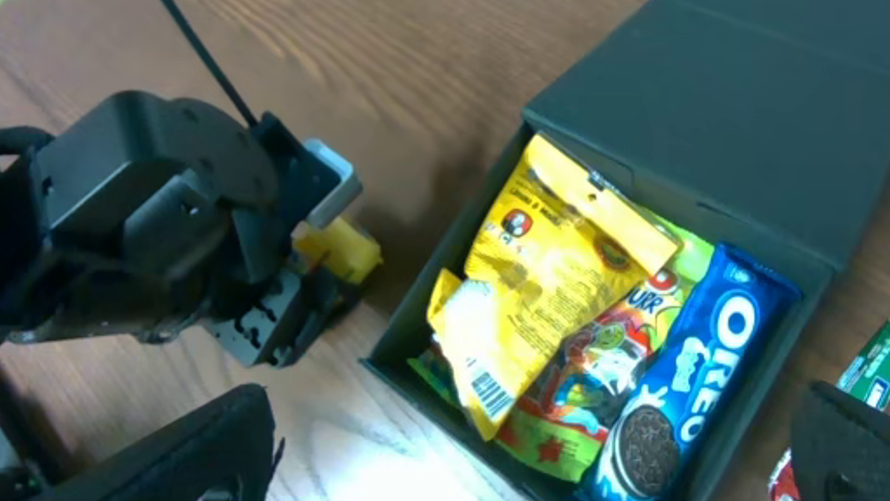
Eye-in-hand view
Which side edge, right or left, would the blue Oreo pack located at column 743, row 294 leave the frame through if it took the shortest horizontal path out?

right

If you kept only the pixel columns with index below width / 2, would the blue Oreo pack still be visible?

no

